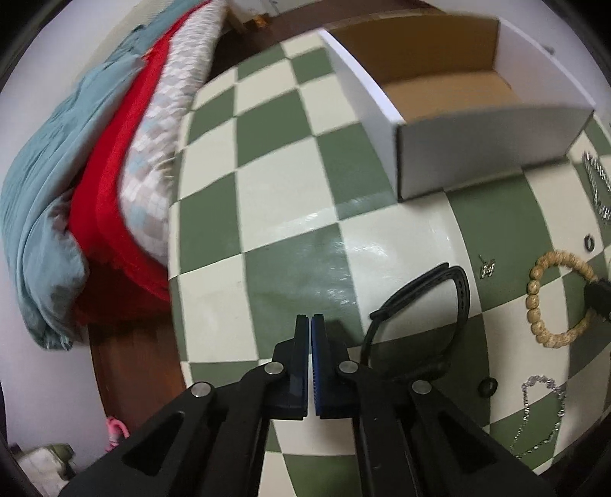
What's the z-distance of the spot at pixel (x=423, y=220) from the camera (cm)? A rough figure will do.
Approx. 13 centimeters
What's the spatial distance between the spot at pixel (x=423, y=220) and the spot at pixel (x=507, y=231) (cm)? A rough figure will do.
Approx. 6 centimeters
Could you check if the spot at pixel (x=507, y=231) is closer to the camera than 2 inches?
No
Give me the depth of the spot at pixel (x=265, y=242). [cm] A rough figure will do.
Approx. 16 centimeters
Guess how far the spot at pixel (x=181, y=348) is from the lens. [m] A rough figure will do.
Approx. 0.17 meters
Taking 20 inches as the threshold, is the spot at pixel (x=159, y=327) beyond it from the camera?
Yes
